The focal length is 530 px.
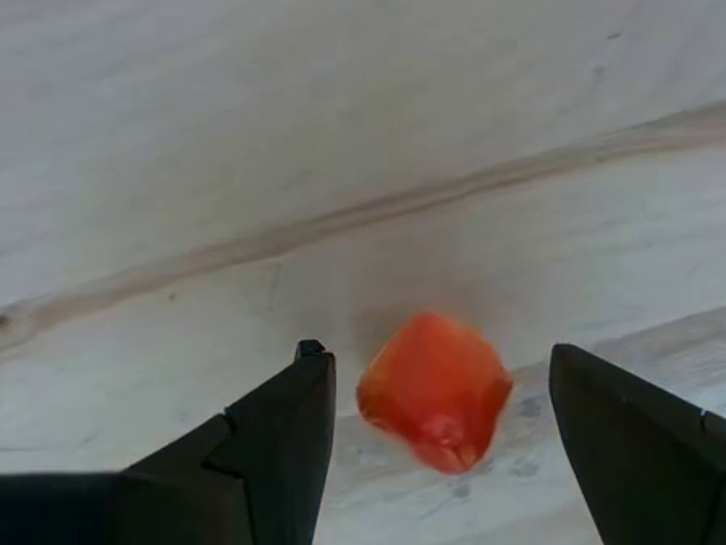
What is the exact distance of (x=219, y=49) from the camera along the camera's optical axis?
3.76 inches

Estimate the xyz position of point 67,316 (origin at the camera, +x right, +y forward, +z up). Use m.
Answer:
(-0.062, 0.112, -0.009)

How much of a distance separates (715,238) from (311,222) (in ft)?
0.29

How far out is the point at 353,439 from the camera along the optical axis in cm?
12.6

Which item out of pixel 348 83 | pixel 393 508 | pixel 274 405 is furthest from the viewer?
pixel 393 508

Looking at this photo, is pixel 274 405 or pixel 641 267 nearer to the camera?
pixel 274 405

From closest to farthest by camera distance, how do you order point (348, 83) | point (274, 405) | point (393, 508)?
point (274, 405), point (348, 83), point (393, 508)

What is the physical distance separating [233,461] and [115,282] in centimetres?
6.3

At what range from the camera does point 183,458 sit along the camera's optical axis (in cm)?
6.3

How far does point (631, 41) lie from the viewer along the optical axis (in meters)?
0.10

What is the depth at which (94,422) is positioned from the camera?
122 mm

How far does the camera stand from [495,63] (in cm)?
9.8

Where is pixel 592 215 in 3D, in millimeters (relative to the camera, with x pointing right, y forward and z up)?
(49, 109, 12)

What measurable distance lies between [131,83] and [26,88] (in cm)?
1.8

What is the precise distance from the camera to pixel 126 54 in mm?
95

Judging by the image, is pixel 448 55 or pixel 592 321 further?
pixel 592 321

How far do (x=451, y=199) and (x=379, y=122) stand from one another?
0.071 ft

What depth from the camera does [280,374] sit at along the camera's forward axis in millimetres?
91

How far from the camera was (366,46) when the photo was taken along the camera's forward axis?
0.10 meters

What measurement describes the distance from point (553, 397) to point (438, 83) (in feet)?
0.21

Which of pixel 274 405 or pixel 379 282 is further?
pixel 379 282

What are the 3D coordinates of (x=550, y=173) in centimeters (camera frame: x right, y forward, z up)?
(3.9, 10.6, 2.0)

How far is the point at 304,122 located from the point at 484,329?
5.9 cm
